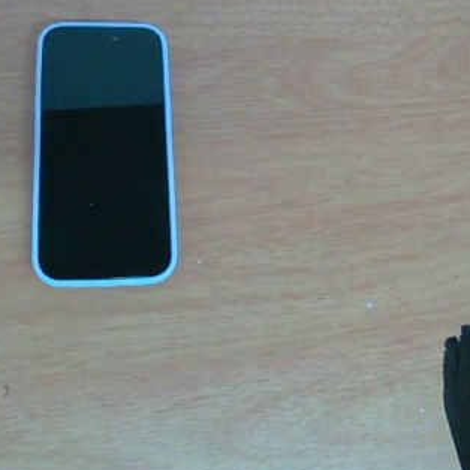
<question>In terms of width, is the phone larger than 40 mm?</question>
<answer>Yes</answer>
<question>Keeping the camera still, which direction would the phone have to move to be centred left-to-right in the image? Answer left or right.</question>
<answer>Right</answer>
